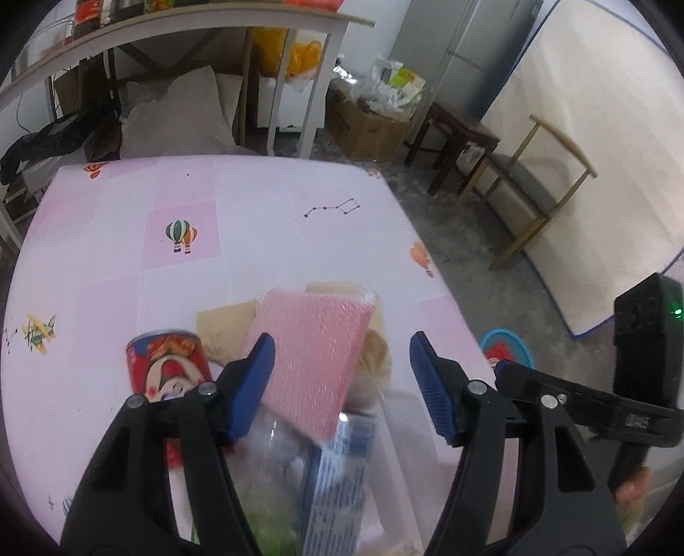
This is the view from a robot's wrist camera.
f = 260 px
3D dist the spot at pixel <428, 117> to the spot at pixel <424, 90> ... 326 millimeters
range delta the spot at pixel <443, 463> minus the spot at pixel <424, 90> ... -1100 millimeters
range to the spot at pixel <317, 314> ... 145 millimeters
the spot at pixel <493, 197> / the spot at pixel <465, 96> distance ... 701 millimeters
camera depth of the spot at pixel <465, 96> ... 1298 millimeters
